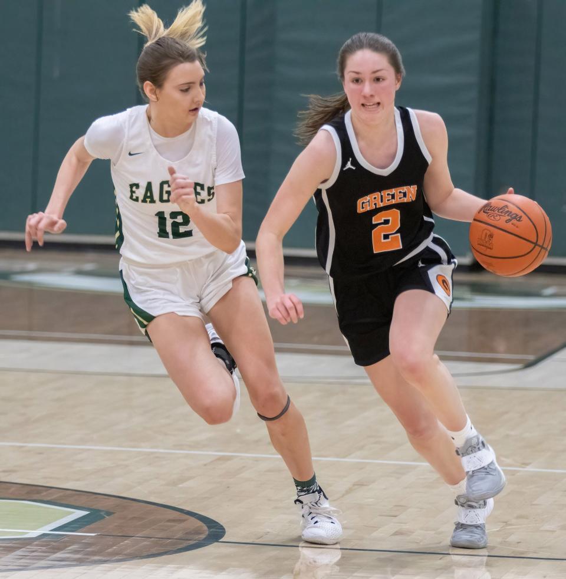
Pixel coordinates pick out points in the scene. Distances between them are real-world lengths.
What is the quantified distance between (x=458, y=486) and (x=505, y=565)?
2.29 feet

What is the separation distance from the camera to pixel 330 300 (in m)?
21.3

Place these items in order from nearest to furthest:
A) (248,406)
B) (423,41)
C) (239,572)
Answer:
(239,572), (248,406), (423,41)

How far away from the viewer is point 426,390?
7.22 meters

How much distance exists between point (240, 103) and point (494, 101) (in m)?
3.18

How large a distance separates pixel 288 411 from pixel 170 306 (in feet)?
1.86

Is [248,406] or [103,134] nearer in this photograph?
[103,134]

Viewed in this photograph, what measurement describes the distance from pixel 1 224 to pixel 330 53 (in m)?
5.02

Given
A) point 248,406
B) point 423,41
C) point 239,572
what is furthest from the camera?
point 423,41

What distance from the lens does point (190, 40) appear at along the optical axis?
797cm

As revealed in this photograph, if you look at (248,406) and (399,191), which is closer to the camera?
(399,191)

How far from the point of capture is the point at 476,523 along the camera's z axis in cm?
759

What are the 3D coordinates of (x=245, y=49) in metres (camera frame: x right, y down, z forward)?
(-0.47, -2.98, 28.11)

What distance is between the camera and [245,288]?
8.08 meters

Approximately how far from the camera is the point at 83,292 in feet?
70.9

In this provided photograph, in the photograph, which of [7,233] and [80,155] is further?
[7,233]

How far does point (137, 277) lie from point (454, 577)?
1.91m

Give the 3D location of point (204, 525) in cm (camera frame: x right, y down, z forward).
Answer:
(-28, 84, 807)

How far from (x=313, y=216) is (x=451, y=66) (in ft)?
8.31

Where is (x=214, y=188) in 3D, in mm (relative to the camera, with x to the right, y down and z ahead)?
(-244, -359, 8023)

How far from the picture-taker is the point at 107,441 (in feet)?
34.9

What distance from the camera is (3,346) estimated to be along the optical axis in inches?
611

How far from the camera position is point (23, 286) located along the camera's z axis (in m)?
22.2
